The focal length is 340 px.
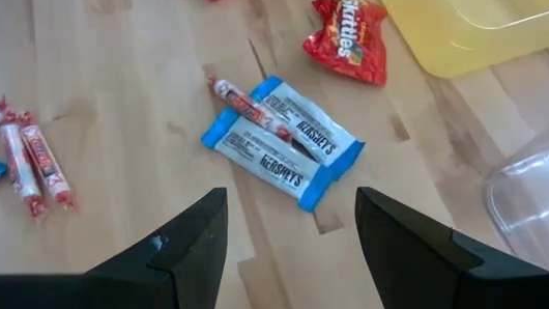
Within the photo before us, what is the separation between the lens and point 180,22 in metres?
0.286

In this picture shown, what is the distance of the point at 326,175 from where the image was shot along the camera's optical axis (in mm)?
224

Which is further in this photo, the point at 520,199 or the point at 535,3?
the point at 535,3

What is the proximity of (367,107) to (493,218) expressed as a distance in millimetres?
113

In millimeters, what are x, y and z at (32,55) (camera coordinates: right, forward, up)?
(-202, 274, 83)

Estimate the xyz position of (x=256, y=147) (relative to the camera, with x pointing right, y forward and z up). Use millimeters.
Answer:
(-12, 229, 5)

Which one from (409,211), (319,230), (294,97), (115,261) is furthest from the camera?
(294,97)

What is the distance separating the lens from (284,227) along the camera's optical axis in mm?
224

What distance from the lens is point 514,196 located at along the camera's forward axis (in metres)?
0.231

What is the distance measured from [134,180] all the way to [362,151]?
0.535 ft

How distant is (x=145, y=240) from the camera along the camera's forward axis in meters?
0.070

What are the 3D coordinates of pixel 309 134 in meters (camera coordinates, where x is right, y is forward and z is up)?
(0.024, 0.232, 0.014)

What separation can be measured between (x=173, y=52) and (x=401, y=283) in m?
0.253

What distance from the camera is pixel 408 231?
0.076 meters

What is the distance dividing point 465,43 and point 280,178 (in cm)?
14.9

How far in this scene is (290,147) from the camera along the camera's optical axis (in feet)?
0.745

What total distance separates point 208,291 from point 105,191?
183mm

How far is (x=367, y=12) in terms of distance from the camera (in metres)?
0.272

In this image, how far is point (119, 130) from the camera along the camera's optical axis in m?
0.249

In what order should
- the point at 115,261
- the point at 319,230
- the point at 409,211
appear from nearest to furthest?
the point at 115,261 < the point at 409,211 < the point at 319,230

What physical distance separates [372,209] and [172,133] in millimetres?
189

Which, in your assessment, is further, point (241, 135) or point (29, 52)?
point (29, 52)

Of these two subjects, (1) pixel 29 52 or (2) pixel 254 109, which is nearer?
(2) pixel 254 109
